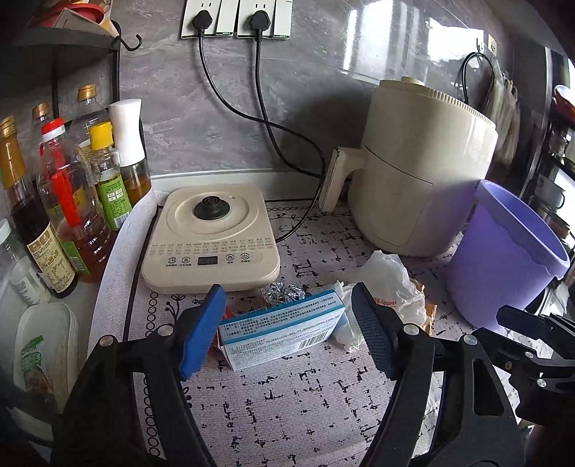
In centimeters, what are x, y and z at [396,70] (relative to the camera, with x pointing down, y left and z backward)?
(-33.3, -22.8, -32.7)

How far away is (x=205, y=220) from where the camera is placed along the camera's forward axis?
1.004ft

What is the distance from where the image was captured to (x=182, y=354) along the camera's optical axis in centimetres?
6.3

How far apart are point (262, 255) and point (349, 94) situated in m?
0.337

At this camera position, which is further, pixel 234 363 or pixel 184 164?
pixel 184 164

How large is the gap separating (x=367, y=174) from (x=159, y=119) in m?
0.360

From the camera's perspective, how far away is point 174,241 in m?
0.265

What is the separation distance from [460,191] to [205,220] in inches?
14.58

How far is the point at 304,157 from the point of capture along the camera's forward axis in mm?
414

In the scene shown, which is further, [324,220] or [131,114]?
[324,220]

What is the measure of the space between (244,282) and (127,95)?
0.366m

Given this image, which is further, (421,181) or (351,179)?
(351,179)

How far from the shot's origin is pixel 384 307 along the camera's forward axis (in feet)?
0.293

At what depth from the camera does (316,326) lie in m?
0.172

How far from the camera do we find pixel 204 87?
29.0 cm

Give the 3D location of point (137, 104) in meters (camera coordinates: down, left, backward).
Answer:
(-0.184, 0.217, -0.228)

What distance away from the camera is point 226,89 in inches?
11.96
